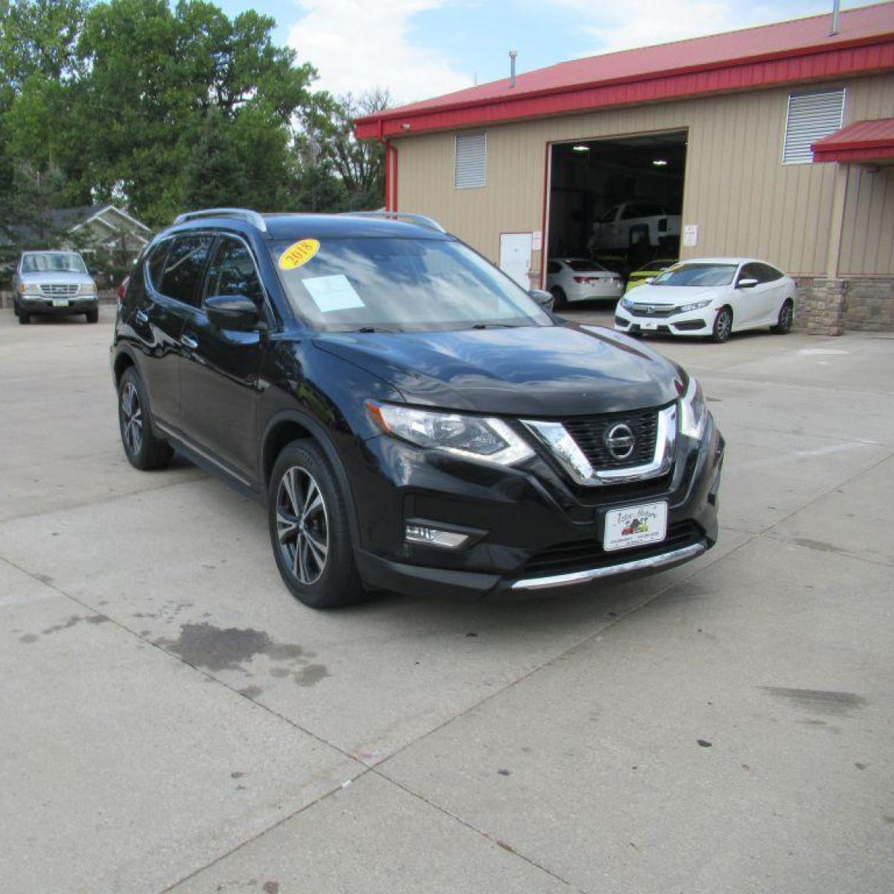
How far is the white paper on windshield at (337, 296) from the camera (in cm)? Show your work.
Opposite edges: (301, 281), (365, 305)
Physical size ≈ 35.0 cm
Size in the image = sqrt((365 - 301)^2 + (305 - 281)^2) = 68 px
Focal length ≈ 900 px
Distance = focal length * physical size / size in the image = 900 * 35.0 / 68 = 463.2 cm
